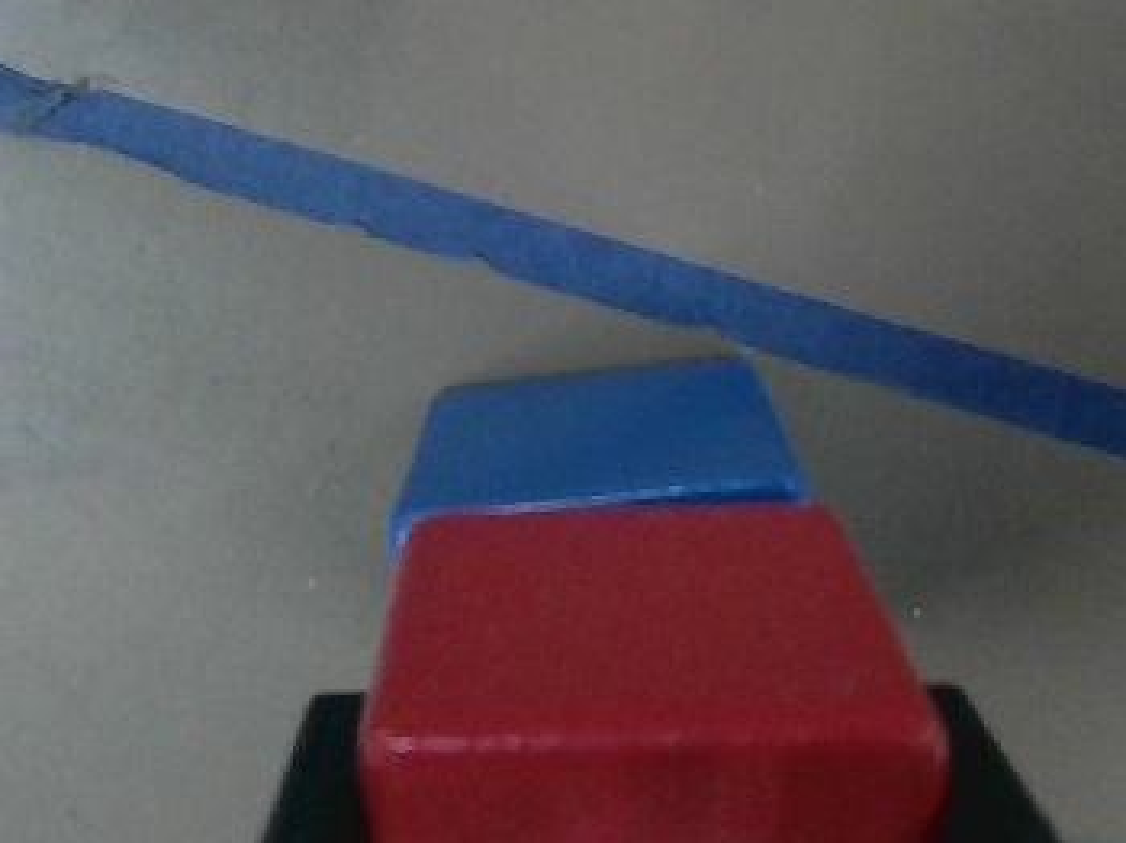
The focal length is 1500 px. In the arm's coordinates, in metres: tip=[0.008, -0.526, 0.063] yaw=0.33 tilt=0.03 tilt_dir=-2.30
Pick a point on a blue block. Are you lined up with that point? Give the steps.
Blue block: pixel (690, 432)
Spot straight below the gripper: (631, 770)
Gap right in the picture ~ 0.009 m
Gap up in the picture ~ 0.027 m
Picture right, in the arm's axes = (cos(yaw), sin(yaw)) = (cos(0.33), sin(0.33)) = (0.946, 0.324)
Picture up, in the arm's axes = (-sin(yaw), cos(yaw)) = (-0.324, 0.946)
Move = gap right * picture right + gap up * picture up = 0.009 * (0.946, 0.324) + 0.027 * (-0.324, 0.946) = (0.000, 0.028) m
Goal = tip + move = (0.008, -0.526) + (0.000, 0.028) = (0.008, -0.498) m
Distance to move = sqrt(0.000**2 + 0.028**2) = 0.028 m
Lined up (within 0.02 m)? 0.028 >= 0.02, so no
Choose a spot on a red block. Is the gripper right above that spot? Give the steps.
Red block: pixel (654, 744)
Spot straight below the gripper: (631, 770)
Gap right in the picture ~ 0.001 m
Gap up in the picture ~ 0.019 m
Picture right, in the arm's axes = (cos(yaw), sin(yaw)) = (cos(0.33), sin(0.33)) = (0.946, 0.324)
Picture up, in the arm's axes = (-sin(yaw), cos(yaw)) = (-0.324, 0.946)
Move = gap right * picture right + gap up * picture up = 0.001 * (0.946, 0.324) + 0.019 * (-0.324, 0.946) = (-0.005, 0.018) m
Goal = tip + move = (0.008, -0.526) + (-0.005, 0.018) = (0.003, -0.508) m
Distance to move = sqrt((-0.005)**2 + 0.018**2) = 0.019 m
Lined up (within 0.02 m)? 0.019 < 0.02, so yes
